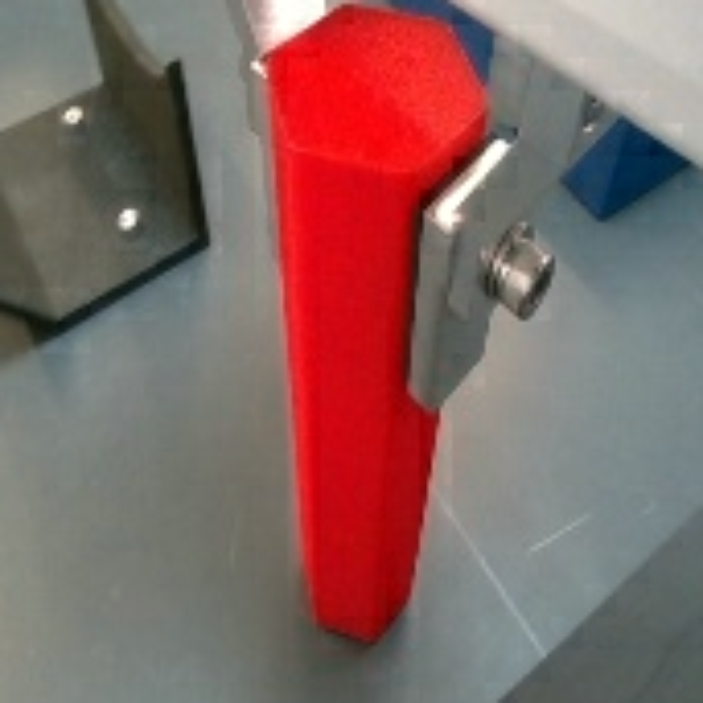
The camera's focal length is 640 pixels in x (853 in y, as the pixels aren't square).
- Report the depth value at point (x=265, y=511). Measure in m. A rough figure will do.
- Looks like 0.25 metres.
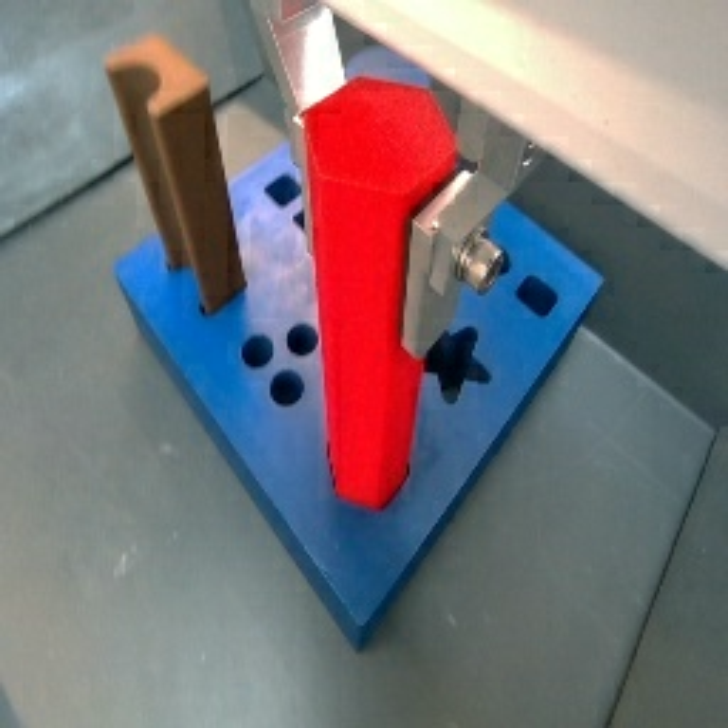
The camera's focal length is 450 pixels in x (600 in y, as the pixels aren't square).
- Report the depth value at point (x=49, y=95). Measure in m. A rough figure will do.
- Looks like 0.37 metres.
